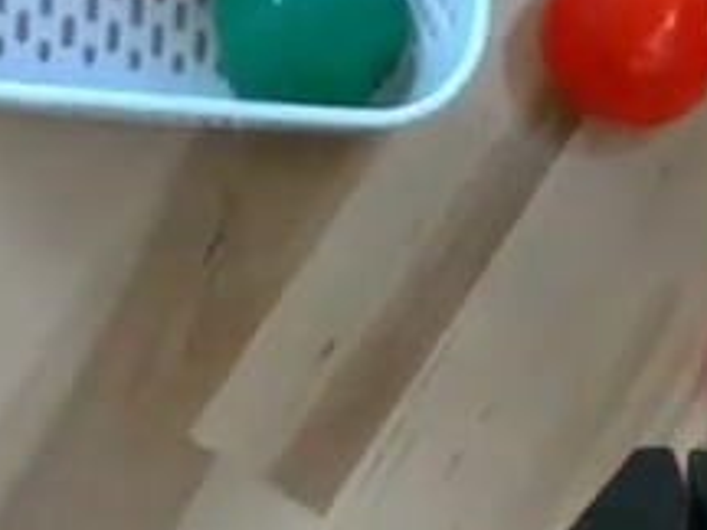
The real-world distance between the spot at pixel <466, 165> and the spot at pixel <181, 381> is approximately 10.1 centimetres.
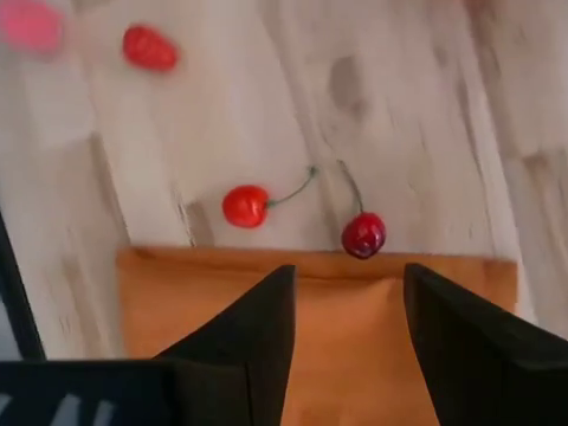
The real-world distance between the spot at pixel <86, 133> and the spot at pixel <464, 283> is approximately 23.8 centimetres.
